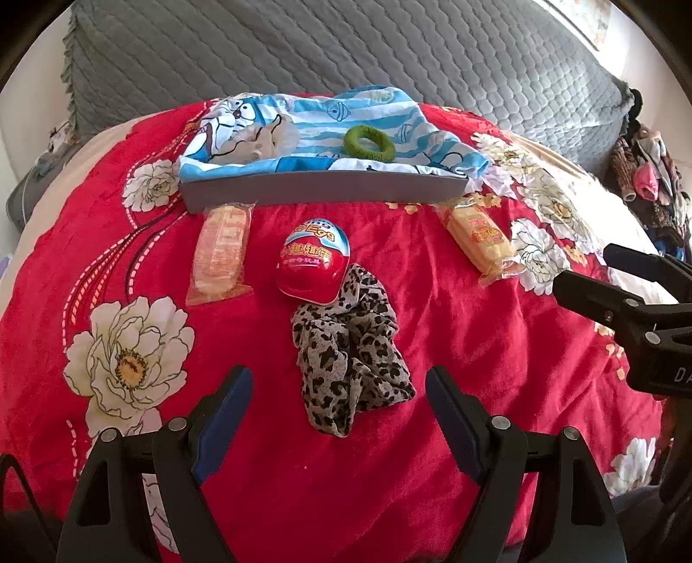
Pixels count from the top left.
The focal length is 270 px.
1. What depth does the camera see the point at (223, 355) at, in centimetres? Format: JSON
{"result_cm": 16}
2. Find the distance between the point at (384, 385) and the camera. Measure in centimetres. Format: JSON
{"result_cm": 13}
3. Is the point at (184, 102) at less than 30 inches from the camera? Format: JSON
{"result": true}
